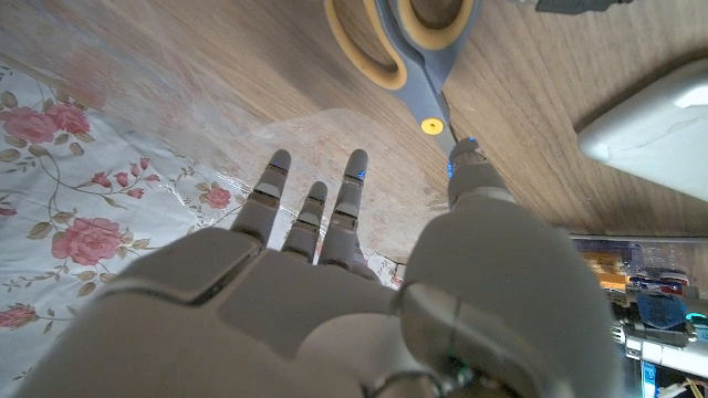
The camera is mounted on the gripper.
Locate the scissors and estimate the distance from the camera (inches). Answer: (415, 55), 5.7 inches
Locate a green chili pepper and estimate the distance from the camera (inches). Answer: This image doesn't seem to have a green chili pepper in it.
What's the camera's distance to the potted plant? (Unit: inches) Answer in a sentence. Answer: There isn't a potted plant in this view.
